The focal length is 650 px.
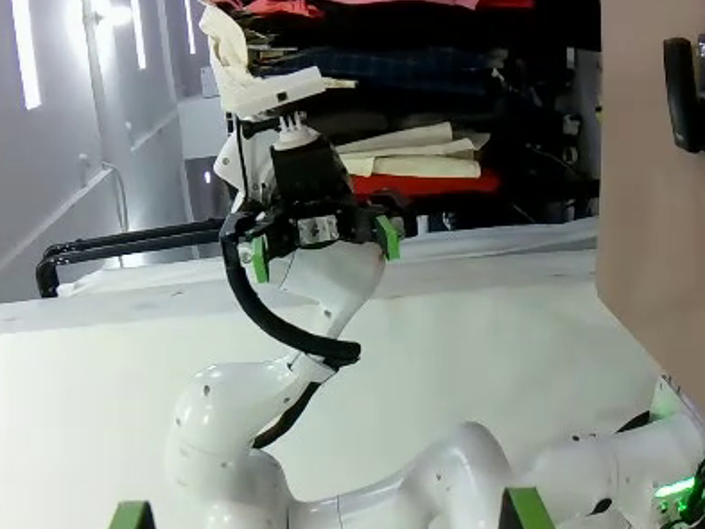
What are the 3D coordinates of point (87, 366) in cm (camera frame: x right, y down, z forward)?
(-82.8, 31.0, 189.7)

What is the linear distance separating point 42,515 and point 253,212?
209.0 cm

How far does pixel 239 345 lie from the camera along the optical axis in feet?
6.232

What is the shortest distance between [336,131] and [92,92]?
2.535 meters

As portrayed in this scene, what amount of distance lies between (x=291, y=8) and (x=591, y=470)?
1350 millimetres

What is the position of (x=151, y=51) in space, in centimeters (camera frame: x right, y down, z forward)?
(-163.9, -179.7, 504.4)

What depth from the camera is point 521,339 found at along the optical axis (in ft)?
6.467

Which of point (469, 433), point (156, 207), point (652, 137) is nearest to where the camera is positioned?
point (652, 137)

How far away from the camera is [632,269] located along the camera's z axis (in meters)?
0.788

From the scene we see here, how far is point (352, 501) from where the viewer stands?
2.789ft

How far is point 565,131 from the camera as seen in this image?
3.011m

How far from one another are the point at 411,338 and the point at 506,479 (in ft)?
3.656

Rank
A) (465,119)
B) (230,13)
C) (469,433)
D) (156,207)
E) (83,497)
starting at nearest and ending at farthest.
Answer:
(469,433) → (230,13) → (465,119) → (83,497) → (156,207)

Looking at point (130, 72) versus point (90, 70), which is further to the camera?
point (130, 72)

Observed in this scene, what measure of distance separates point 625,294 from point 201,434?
573mm

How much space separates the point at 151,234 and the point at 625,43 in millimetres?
1750

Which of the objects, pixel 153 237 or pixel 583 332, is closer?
pixel 583 332

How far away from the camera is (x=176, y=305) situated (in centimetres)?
195.8

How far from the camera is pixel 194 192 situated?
594.6 centimetres

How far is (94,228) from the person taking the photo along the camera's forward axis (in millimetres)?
3618

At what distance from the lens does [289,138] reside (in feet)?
1.777

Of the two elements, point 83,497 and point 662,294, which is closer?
point 662,294

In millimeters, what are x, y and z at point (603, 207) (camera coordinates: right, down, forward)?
(347, -83, 856)
